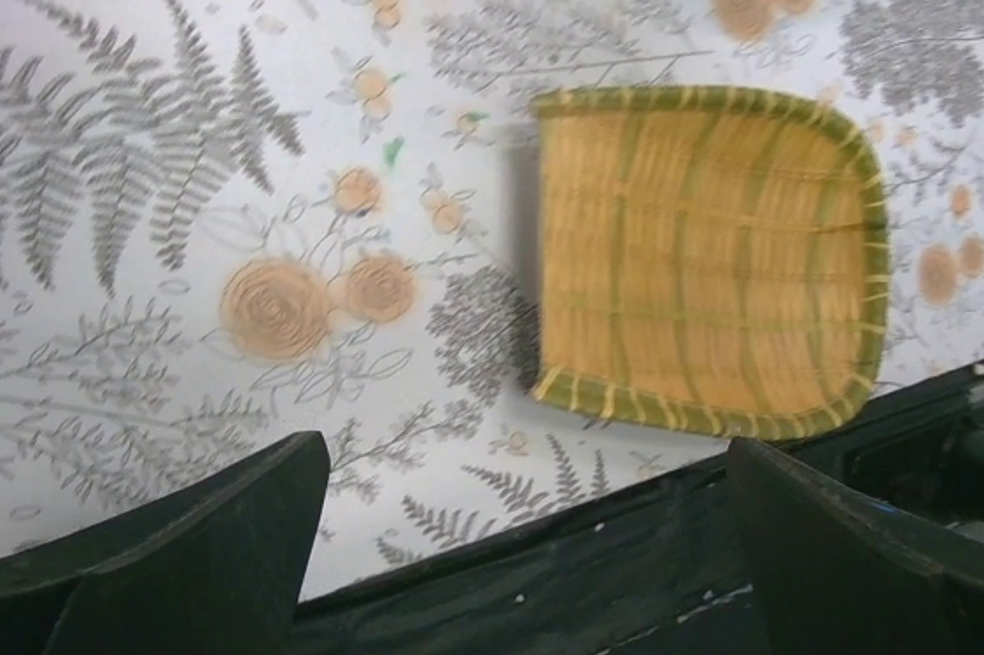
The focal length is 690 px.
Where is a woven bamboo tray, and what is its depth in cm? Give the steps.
Pixel: (713, 216)
Endpoints: (710, 88), (710, 435)
Size in the image = 435 - 88 = 347 px
Real size: about 15.7 cm
Distance from the camera = focal length * real size / size in the image = 690 * 15.7 / 347 = 31.2 cm
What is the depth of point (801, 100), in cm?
33.3
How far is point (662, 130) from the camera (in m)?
0.309
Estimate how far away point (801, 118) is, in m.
0.339
